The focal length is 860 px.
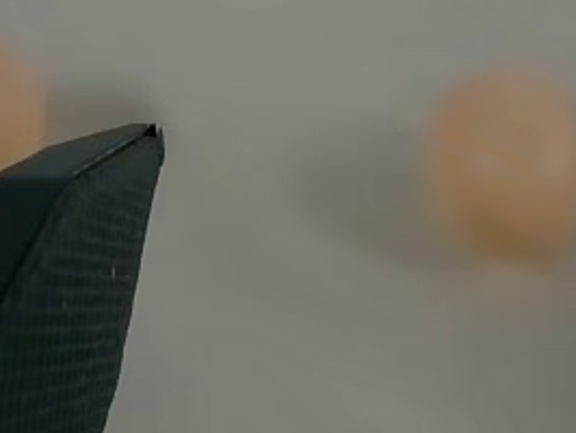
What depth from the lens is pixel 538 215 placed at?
18.1 cm

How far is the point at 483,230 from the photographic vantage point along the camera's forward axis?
18.5cm

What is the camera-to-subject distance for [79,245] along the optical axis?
0.08 metres

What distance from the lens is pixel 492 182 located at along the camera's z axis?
0.18 metres

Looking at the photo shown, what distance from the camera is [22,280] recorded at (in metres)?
0.07

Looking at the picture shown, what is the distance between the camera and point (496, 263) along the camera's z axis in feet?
0.61

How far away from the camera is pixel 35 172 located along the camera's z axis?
0.271ft

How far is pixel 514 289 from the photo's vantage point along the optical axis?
0.18 meters
